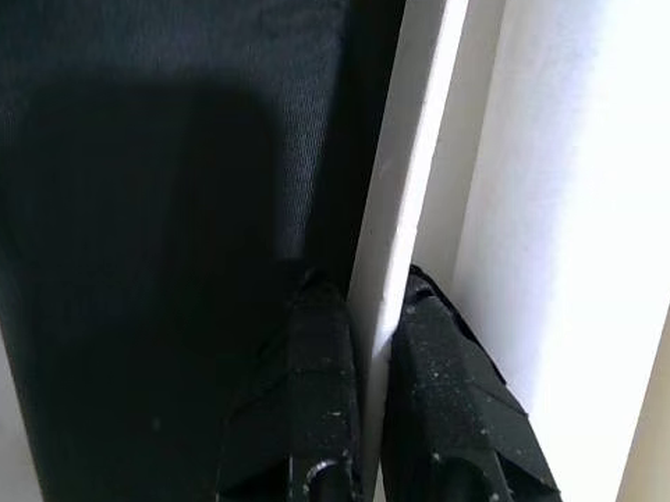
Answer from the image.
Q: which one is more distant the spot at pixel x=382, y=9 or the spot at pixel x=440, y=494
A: the spot at pixel x=382, y=9
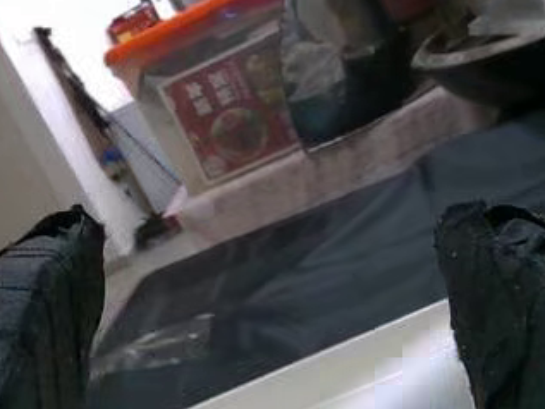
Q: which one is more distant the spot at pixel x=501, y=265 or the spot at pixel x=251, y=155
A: the spot at pixel x=251, y=155
